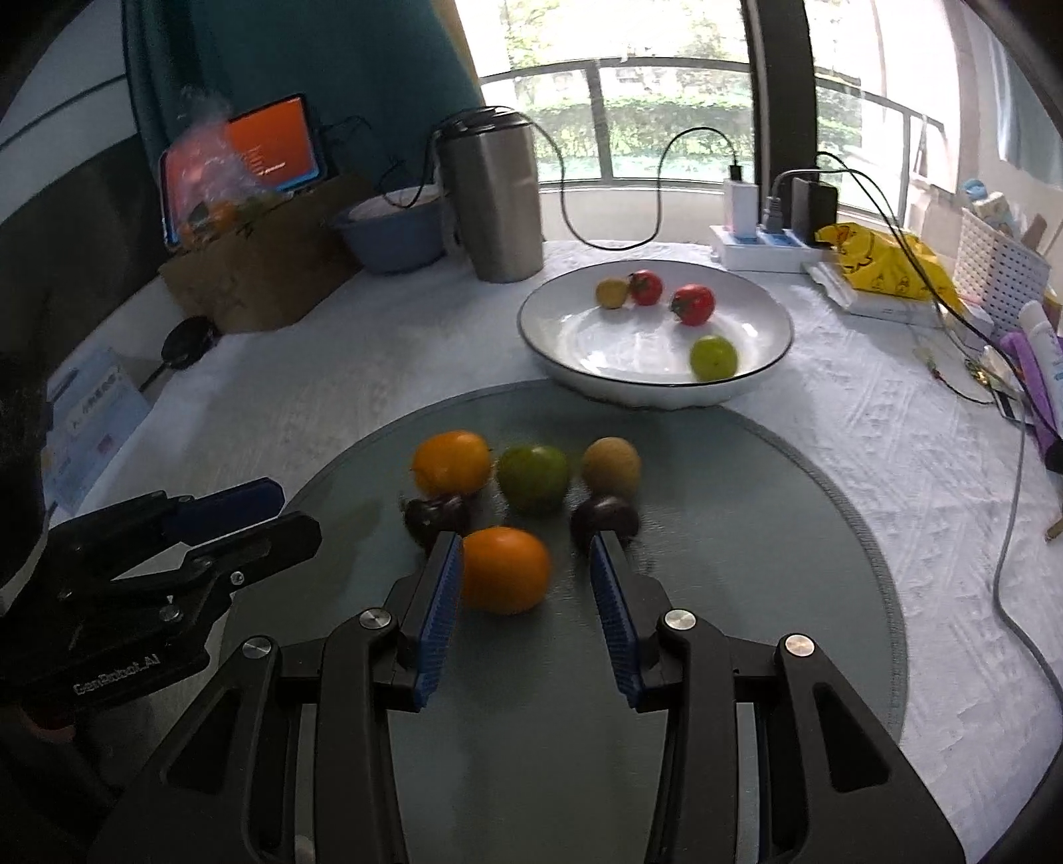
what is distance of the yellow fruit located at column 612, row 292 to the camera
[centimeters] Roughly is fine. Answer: Approximately 29 cm
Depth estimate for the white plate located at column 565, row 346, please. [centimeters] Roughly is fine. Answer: Approximately 26 cm
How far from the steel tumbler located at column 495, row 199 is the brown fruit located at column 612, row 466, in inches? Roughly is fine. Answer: Approximately 11 in
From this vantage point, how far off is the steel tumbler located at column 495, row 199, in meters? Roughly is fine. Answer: Approximately 0.32 m
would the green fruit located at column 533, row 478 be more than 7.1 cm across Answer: No
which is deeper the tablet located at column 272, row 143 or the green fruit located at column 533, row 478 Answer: The tablet
